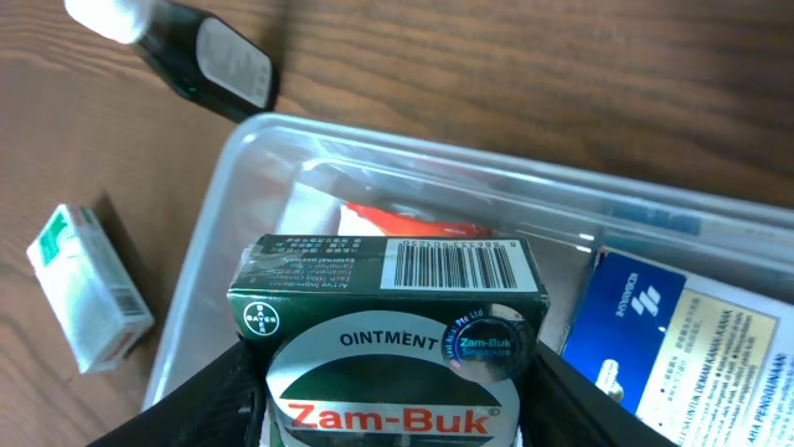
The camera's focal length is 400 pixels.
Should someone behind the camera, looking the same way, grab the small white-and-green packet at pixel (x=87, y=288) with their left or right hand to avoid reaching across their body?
left
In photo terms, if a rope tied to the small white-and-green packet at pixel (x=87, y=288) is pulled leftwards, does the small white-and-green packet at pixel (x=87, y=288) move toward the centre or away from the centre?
away from the centre
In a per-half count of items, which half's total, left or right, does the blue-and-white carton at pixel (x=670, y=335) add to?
right
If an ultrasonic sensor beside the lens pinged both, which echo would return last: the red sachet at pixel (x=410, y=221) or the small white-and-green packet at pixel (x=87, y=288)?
the small white-and-green packet
